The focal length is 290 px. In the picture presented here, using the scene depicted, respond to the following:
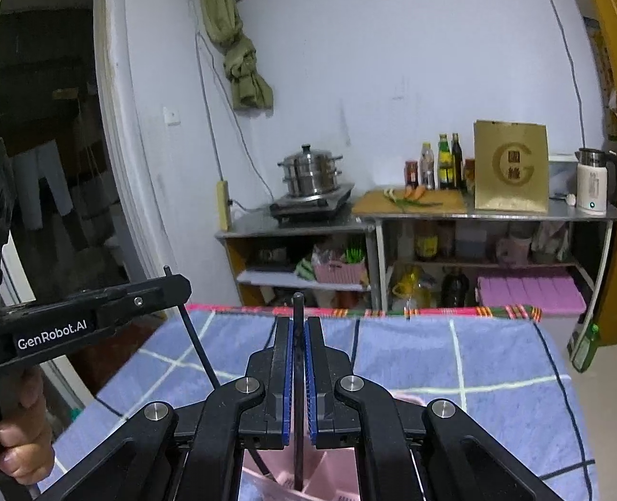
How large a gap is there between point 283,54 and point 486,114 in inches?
43.18

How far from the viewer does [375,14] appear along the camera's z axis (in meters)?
1.088

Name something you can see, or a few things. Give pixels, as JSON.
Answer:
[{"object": "dark doorway", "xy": [48, 147]}]

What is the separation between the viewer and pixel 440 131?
1.230 metres

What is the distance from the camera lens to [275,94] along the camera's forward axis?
4.810ft

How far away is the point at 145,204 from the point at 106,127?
41.4 cm

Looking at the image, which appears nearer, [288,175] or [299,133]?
[288,175]

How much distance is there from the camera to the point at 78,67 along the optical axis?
1719mm

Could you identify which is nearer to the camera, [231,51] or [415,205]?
[415,205]

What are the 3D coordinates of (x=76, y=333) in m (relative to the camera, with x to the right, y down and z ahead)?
(-0.086, 0.031, 0.081)

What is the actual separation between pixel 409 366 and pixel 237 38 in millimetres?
1696

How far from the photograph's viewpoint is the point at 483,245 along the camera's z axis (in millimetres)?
1214

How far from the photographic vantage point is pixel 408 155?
1.342m

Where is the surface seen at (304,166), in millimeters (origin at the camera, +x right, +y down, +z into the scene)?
(-14, -362, 1237)

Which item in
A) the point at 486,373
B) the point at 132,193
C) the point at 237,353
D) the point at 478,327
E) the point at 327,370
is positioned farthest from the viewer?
the point at 132,193

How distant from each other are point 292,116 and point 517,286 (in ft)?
4.679

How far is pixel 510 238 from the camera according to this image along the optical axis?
45.53 inches

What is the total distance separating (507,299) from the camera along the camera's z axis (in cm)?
102.5
